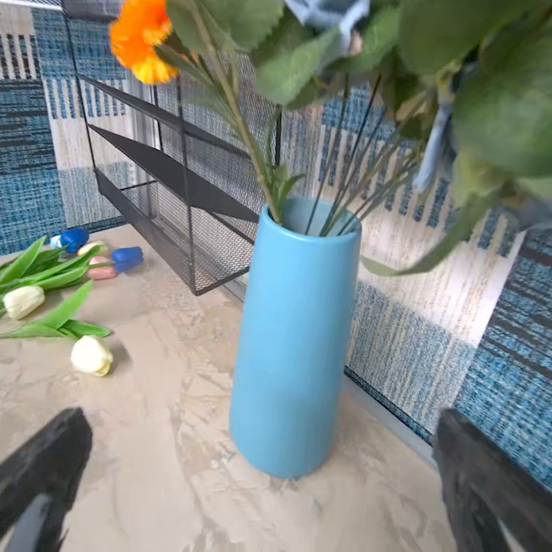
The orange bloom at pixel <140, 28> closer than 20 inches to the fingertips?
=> yes
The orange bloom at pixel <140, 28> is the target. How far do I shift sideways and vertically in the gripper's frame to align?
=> 2.8 inches left, 3.6 inches up
